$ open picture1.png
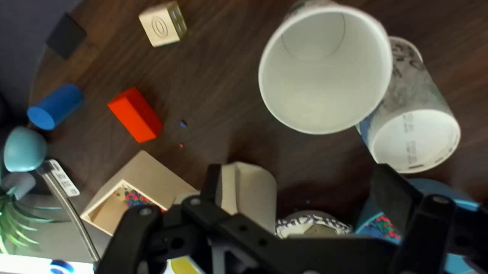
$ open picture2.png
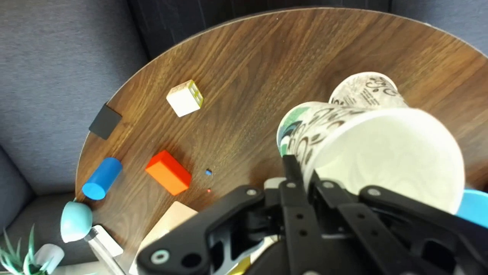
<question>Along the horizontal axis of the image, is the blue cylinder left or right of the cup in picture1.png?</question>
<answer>left</answer>
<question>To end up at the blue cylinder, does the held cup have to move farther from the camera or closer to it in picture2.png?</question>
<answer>farther</answer>
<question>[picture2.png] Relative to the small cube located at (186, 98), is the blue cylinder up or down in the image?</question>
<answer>down</answer>
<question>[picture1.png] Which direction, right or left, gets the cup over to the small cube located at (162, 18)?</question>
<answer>left</answer>
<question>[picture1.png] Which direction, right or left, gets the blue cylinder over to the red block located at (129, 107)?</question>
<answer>right</answer>
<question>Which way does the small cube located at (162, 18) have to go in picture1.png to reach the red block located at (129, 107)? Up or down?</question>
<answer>down</answer>
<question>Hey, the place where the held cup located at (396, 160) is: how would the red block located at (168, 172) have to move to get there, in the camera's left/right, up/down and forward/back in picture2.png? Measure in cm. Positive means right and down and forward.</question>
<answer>[20.8, -3.3, -20.3]</answer>
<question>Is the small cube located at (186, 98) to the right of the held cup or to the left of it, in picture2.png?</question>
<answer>left</answer>
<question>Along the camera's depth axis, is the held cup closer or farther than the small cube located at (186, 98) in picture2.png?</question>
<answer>closer</answer>
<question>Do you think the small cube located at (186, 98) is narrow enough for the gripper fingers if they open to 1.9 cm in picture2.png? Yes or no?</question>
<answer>no</answer>
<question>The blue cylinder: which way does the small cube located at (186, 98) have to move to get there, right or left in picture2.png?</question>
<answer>left</answer>
